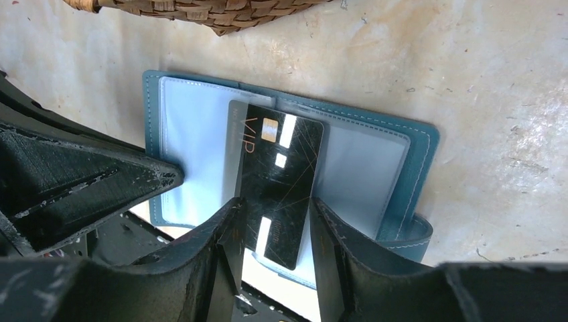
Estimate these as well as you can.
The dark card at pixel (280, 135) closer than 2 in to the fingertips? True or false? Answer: true
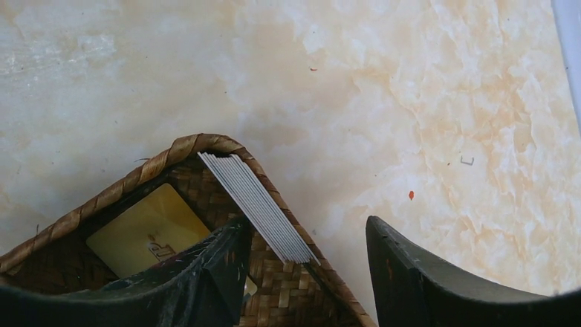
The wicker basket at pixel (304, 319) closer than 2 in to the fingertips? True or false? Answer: false
